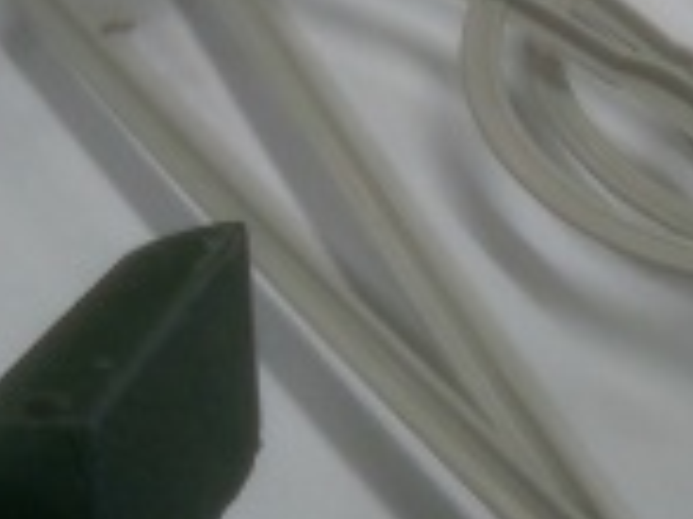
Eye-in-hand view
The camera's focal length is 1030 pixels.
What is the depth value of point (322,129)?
Approx. 10.4 in.

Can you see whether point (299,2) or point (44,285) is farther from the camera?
Point (299,2).

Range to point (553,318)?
Approx. 8.9 in.

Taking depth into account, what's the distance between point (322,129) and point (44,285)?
Approx. 3.0 in.

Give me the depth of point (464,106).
Approx. 10.6 in.

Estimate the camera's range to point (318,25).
Approx. 11.5 in.

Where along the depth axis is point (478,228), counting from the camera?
Approx. 9.6 in.

